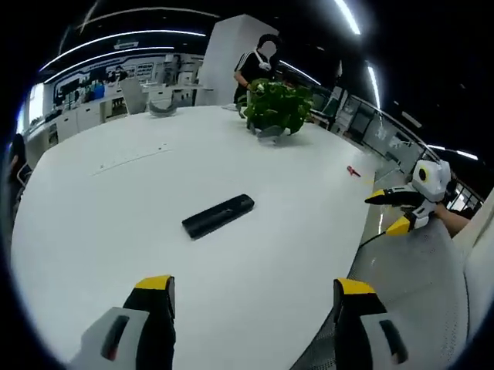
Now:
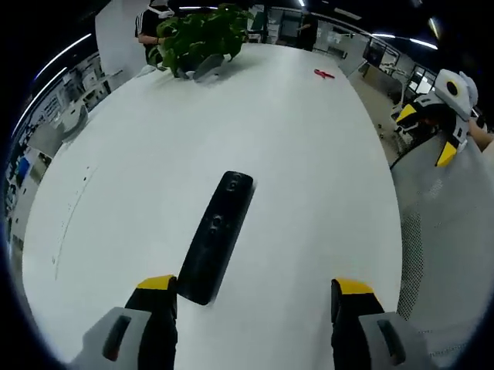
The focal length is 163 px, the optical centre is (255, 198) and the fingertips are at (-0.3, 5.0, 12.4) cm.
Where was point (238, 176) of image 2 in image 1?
[248, 199]
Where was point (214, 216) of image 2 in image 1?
[227, 209]
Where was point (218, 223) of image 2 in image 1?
[227, 212]
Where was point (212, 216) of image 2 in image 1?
[224, 207]
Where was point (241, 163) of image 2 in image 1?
[256, 195]
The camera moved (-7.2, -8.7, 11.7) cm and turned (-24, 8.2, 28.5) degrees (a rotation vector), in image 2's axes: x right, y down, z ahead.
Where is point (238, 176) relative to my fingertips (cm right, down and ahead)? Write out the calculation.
Match in image 1: (248, 199)
Lens distortion: small
Without the rotation = (248, 199) rotated by (24, -8.2, -28.5) degrees = (207, 139)
Disparity in y = 139 − 176 = -37 px
Pixels from centre = 139 − 198 = -59 px
Depth = (focal length × move down − pixels from centre × move ahead) ÷ disparity = (163 × (-8.7) − (-59) × 11.7) ÷ (-37) = (-1418.1 − (-690.3)) ÷ (-37) = -727.8 ÷ (-37) = 19.7 cm
Right of the camera = (x − centre x) × depth ÷ focal length = (238 − 255) × 19.7 ÷ 163 = -2.1 cm
Down from the camera = (y − centre y) × depth ÷ focal length = (176 − 198) × 19.7 ÷ 163 = -2.7 cm
From the fingertips = (right, down, depth) − fingertips = (-2.1, -2.7, 19.7) − (-0.3, 5.0, 12.4) = (-1.8, -7.7, 7.3) cm
If I closed now, would that point be between the fingertips? no
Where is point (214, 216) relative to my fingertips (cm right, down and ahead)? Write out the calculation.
Match in image 1: (227, 209)
Lens distortion: small
Without the rotation = (227, 209) rotated by (24, -8.2, -28.5) degrees = (193, 160)
Disparity in y = 160 − 216 = -56 px
Pixels from centre = 160 − 198 = -38 px
Depth = (focal length × move down − pixels from centre × move ahead) ÷ disparity = (163 × (-8.7) − (-38) × 11.7) ÷ (-56) = (-1418.1 − (-444.6)) ÷ (-56) = -973.5 ÷ (-56) = 17.4 cm
Right of the camera = (x − centre x) × depth ÷ focal length = (214 − 255) × 17.4 ÷ 163 = -4.4 cm
Down from the camera = (y − centre y) × depth ÷ focal length = (216 − 198) × 17.4 ÷ 163 = 1.9 cm
From the fingertips = (right, down, depth) − fingertips = (-4.4, 1.9, 17.4) − (-0.3, 5.0, 12.4) = (-4.1, -3.1, 5.0) cm
If I closed now, would that point be between the fingertips? no
